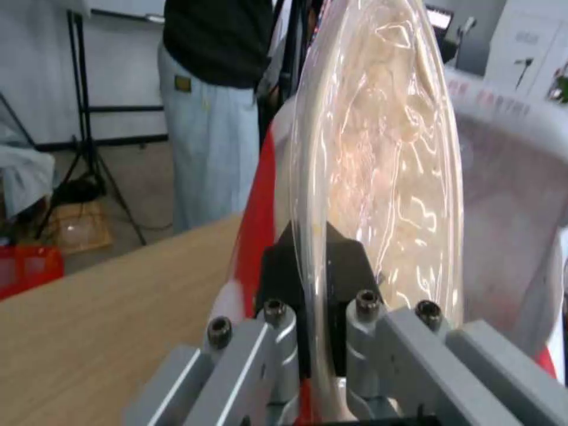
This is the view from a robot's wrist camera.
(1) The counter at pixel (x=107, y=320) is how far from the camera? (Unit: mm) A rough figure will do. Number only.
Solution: 373
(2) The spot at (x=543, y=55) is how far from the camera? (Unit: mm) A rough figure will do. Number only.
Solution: 4207
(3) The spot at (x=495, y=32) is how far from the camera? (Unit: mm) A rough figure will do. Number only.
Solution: 4499
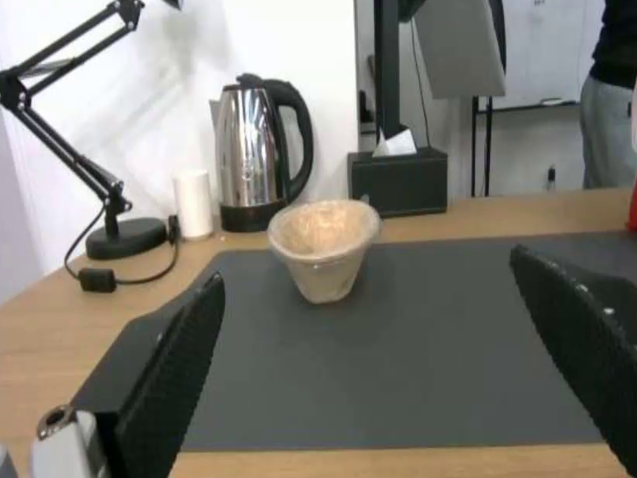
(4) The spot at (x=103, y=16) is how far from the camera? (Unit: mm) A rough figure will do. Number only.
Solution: 651
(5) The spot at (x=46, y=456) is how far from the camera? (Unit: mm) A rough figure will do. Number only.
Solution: 68
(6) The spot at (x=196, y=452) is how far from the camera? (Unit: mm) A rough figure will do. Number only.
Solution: 275
